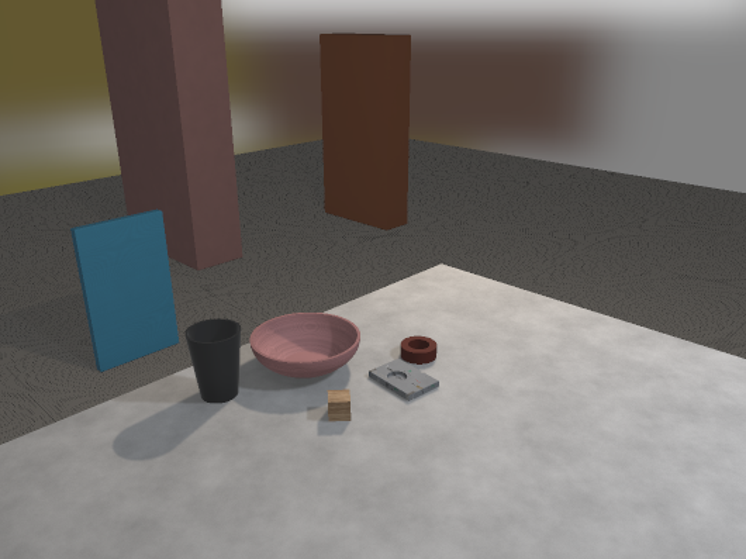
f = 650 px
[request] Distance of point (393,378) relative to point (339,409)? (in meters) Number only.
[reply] 0.122
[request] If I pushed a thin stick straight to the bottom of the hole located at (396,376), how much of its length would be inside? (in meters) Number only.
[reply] 0.005
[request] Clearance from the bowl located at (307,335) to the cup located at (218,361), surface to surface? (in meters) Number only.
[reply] 0.026
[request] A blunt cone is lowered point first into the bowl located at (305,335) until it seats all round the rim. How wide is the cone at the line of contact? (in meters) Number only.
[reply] 0.150
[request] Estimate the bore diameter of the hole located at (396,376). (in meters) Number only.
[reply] 0.028
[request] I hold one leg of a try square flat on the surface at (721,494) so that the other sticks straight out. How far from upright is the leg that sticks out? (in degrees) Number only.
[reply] 0
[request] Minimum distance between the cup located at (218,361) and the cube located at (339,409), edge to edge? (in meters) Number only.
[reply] 0.126
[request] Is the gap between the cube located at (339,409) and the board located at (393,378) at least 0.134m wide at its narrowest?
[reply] nope
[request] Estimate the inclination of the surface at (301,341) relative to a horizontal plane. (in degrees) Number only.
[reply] 35
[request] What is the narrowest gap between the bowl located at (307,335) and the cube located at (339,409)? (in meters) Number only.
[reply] 0.045
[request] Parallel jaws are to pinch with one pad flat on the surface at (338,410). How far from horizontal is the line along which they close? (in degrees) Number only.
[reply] 0
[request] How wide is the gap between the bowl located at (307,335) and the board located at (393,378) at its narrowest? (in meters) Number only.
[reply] 0.030
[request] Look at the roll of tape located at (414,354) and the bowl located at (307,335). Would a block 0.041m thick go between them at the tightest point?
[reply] yep
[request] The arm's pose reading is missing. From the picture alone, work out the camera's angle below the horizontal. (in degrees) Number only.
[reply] 22
